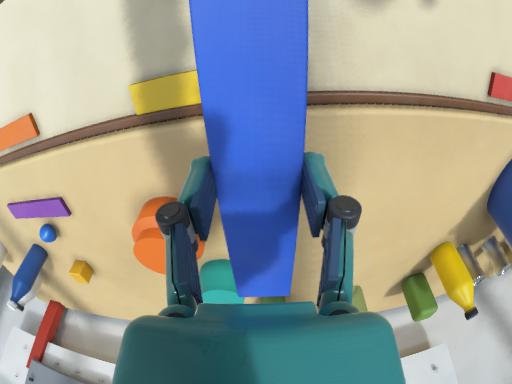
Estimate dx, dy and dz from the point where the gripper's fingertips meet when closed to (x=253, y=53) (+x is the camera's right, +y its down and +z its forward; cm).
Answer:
(-0.2, -5.5, -4.2)

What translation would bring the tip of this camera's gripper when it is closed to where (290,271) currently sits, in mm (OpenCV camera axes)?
(27, 69, 56)

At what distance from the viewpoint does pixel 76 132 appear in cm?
35.5

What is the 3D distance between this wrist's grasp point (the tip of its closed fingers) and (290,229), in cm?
4.4

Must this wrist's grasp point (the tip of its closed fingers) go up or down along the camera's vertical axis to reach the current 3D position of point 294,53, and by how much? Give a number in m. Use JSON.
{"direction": "up", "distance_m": 0.055}

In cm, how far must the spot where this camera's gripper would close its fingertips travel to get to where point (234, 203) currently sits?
2.1

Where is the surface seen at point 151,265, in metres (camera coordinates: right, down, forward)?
(-0.193, 0.136, 0.416)

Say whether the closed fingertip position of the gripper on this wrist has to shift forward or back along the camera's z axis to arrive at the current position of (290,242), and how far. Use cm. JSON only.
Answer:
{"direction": "forward", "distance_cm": 3.3}

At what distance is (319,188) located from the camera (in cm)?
11.1

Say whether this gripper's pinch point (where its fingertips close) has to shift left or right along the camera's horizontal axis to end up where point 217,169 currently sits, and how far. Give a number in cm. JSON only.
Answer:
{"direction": "left", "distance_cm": 2.2}

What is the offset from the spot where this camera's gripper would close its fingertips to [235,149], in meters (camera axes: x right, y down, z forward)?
(-0.012, -0.017, -0.012)

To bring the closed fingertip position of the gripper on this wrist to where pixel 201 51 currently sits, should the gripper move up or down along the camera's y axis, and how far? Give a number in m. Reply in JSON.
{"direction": "up", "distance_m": 0.056}

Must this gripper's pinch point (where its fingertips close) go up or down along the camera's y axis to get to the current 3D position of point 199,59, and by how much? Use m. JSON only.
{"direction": "up", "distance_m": 0.053}

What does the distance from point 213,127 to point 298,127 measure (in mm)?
41

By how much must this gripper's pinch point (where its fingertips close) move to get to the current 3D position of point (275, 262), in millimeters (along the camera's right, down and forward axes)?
(14, 58, 48)

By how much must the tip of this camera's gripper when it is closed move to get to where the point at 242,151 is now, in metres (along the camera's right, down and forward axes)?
(-0.008, -0.016, -0.011)

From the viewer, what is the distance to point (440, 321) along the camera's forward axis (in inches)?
27.93

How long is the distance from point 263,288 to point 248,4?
208mm

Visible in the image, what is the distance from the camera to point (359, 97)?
0.33m

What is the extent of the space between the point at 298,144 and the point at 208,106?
0.158 feet
